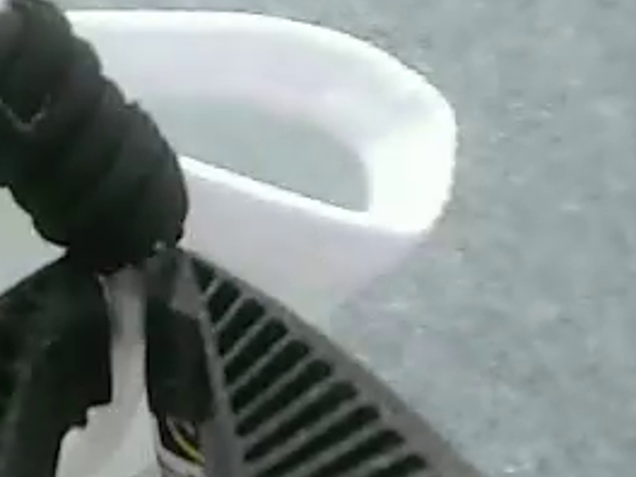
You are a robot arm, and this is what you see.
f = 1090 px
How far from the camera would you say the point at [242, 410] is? 10.6 centimeters
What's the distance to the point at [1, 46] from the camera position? 11.0 centimeters
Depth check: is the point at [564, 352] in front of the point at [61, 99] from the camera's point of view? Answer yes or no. no
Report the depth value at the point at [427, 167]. 15.8 centimeters
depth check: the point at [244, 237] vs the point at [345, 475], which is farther the point at [244, 237]
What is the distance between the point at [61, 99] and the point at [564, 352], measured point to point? 30.6 centimeters
